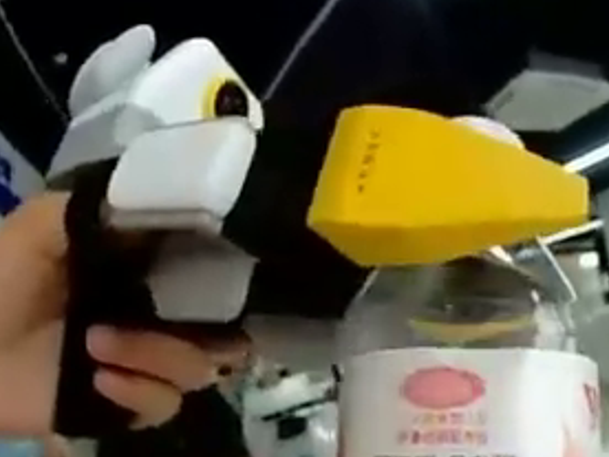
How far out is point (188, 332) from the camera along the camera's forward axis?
0.493 ft

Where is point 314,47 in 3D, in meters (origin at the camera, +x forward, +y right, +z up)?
(0.784, -0.005, 0.319)

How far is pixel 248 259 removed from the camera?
10.2 centimetres

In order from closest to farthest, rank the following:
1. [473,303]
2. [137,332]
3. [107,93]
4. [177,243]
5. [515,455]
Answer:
[515,455] → [473,303] → [177,243] → [137,332] → [107,93]

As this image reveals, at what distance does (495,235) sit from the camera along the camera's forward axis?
0.08 meters

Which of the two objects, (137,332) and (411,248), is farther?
(137,332)

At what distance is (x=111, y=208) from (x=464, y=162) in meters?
0.07

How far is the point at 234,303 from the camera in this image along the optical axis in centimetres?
11.0

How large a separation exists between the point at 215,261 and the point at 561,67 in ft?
10.56

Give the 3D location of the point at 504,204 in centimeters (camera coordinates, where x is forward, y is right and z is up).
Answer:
(7.6, 3.4, 0.5)

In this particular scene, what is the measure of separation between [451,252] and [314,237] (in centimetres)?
2.7

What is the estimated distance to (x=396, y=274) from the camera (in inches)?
3.90

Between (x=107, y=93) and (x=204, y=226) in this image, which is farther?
(x=107, y=93)

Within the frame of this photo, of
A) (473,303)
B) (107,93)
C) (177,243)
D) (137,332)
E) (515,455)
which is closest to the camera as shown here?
(515,455)

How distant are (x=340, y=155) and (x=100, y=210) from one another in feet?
0.21

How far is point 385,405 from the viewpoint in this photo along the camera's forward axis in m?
0.08

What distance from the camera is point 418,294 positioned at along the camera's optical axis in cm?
9.4

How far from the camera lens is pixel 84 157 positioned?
0.15 meters

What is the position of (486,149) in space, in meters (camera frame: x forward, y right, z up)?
(0.081, 0.032, 0.016)

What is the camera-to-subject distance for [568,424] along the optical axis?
7.1 cm

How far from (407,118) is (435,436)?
0.06 m

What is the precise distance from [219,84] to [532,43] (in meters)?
3.26

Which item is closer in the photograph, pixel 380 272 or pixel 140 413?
pixel 380 272
